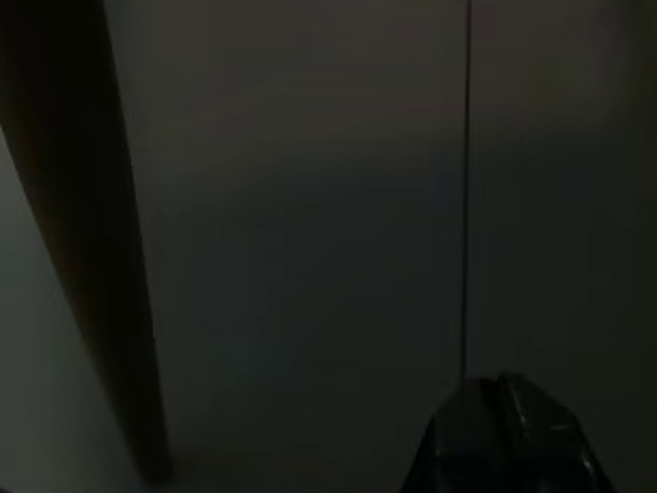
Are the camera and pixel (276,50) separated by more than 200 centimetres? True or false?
False.
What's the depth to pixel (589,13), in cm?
86.5
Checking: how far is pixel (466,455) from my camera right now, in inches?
3.1
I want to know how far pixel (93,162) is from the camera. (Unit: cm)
39.2
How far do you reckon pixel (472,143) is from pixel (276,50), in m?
0.221
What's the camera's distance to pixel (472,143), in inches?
32.4
